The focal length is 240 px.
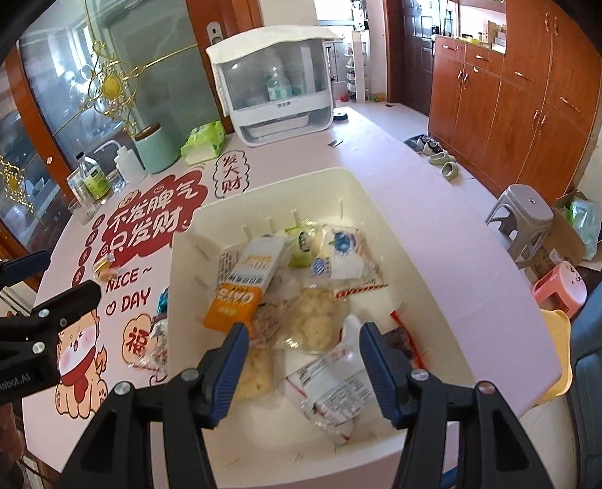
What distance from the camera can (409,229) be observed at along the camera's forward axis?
1.115 feet

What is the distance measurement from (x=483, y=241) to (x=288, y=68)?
1.748 feet

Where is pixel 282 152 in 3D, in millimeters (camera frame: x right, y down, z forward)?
(-44, -217, 540)

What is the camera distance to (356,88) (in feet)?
8.428

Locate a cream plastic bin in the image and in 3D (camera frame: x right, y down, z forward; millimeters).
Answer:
[408,286], at (106, 40, 218)

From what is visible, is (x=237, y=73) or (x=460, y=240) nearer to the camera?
(x=460, y=240)

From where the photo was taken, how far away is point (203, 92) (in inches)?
23.35

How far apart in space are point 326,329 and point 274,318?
0.054m

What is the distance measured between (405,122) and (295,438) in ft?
9.007

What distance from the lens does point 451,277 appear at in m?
0.278

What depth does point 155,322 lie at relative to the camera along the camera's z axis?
10.93 inches

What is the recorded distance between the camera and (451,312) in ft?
0.812

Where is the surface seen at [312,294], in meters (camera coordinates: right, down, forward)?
(0.013, 0.054, 0.261)

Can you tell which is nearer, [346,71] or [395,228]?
[395,228]

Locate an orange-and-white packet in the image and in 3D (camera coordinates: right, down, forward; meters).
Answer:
[239,289], at (-0.057, 0.041, 0.217)

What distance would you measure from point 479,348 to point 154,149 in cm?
82.0

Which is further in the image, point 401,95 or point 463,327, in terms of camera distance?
point 401,95

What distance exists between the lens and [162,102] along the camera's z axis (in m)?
0.567

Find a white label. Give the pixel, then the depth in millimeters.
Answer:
[335,392], 169 millimeters

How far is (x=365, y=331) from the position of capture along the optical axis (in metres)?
0.104
